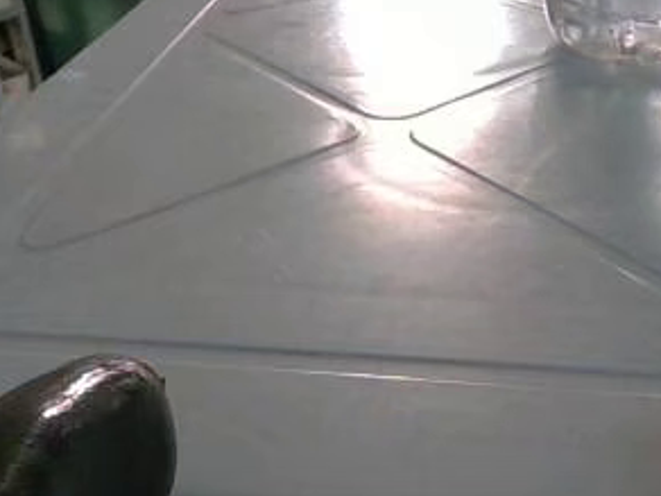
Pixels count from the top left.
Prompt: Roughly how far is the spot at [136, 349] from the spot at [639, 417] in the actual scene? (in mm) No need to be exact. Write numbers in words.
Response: seventy-seven millimetres

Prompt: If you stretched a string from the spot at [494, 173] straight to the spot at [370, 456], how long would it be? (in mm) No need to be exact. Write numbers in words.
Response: one hundred millimetres

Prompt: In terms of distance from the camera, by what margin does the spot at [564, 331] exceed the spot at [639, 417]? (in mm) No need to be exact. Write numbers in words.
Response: twenty-one millimetres

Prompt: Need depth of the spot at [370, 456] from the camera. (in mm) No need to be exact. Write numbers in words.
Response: one hundred twenty-three millimetres

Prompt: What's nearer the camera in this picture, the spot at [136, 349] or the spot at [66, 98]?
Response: the spot at [136, 349]

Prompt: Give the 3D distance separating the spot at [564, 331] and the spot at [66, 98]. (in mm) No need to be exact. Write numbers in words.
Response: one hundred sixty millimetres

